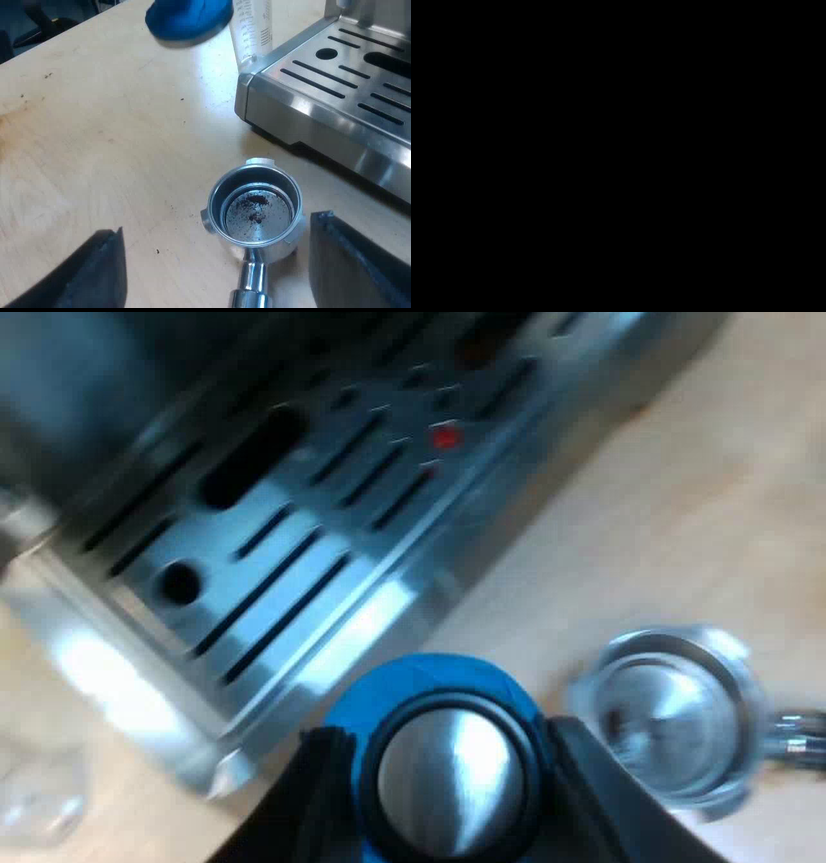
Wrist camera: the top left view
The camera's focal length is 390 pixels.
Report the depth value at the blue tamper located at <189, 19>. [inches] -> 8.2 in
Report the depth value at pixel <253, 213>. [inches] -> 10.3 in
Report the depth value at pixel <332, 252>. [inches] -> 4.0 in
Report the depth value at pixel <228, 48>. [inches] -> 19.5 in
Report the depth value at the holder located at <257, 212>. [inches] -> 10.3 in
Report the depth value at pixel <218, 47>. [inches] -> 19.8 in
